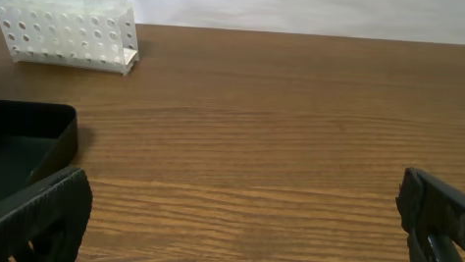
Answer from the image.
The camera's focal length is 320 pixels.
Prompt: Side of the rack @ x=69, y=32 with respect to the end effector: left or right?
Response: Left

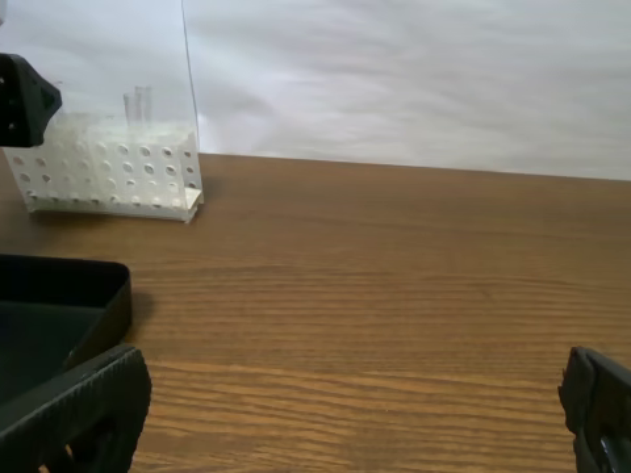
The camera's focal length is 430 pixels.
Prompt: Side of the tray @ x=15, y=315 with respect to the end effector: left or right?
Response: Left

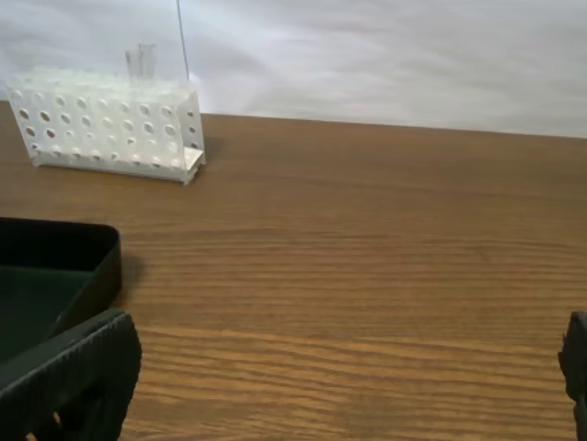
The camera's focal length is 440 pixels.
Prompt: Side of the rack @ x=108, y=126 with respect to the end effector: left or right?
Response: Left

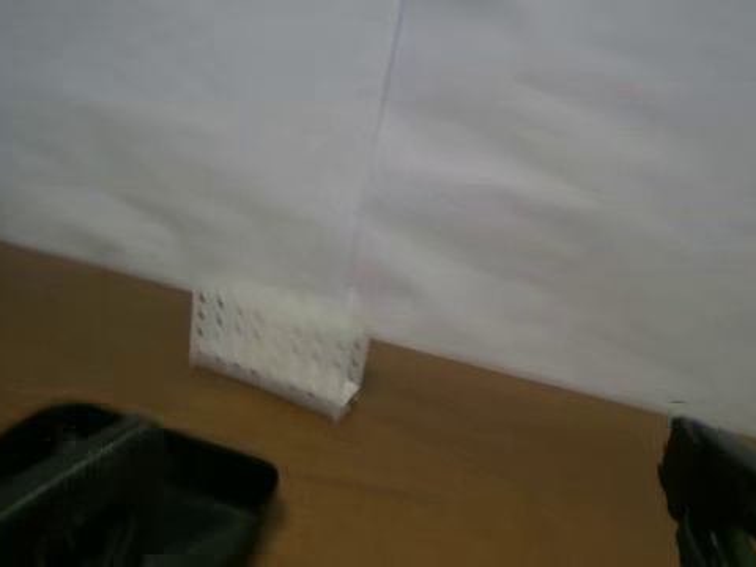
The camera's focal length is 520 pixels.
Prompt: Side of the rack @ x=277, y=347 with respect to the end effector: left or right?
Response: Left

